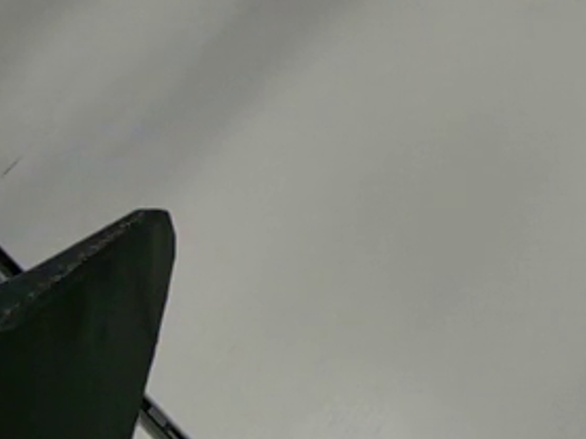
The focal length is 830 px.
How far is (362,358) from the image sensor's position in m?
0.460

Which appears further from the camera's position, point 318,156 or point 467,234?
point 318,156

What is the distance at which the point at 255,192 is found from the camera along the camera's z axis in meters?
0.537

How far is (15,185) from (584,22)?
1.361 feet

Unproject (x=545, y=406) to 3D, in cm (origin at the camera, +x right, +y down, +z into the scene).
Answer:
(12.6, 9.3, 41.0)

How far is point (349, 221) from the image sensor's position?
50.0cm

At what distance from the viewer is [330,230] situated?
1.650ft

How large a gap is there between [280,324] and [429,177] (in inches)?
4.81

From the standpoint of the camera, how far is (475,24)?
0.528 meters

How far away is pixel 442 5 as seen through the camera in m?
0.544

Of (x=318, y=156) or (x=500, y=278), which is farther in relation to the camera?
(x=318, y=156)

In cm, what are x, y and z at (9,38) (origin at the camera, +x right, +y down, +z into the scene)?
(-23.3, -15.1, 70.5)

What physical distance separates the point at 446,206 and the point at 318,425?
140 millimetres

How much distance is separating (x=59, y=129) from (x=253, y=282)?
21.9 centimetres

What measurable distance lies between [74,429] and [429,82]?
43.7 cm

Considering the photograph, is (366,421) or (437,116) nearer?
(366,421)

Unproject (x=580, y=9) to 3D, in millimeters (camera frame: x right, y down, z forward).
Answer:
(185, -134, 500)

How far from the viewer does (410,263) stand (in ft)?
1.551

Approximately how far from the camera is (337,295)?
0.483m

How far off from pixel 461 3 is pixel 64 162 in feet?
0.997

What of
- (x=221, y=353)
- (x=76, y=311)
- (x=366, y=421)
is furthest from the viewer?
(x=221, y=353)

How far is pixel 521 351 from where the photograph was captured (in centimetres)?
42.6

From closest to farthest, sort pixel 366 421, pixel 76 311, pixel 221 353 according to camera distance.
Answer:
pixel 76 311
pixel 366 421
pixel 221 353
